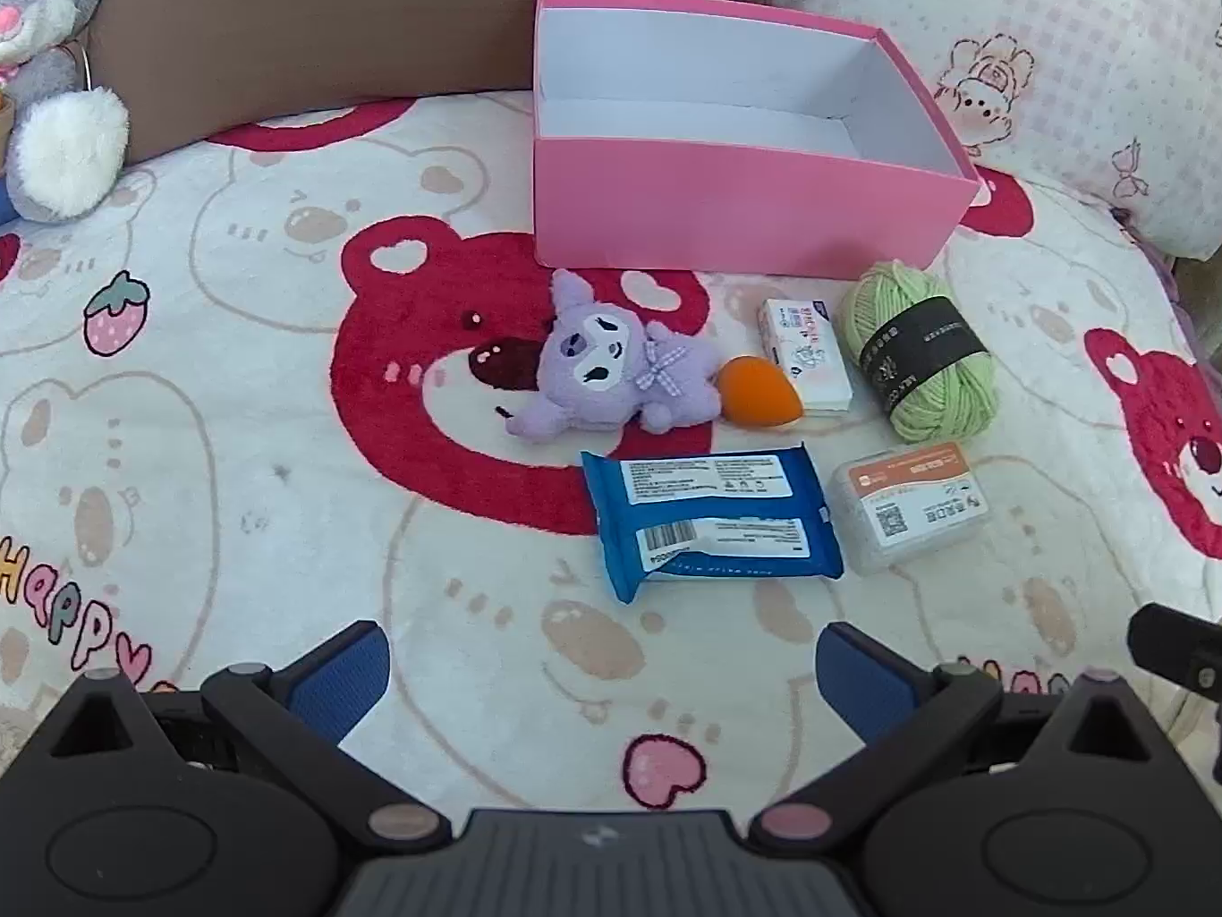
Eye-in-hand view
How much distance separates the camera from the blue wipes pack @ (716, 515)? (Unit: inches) 13.0 in
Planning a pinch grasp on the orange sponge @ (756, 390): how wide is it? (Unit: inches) 1.6 in
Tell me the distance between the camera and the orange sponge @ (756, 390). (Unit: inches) 14.5 in
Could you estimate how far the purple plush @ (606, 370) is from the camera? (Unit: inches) 14.0 in
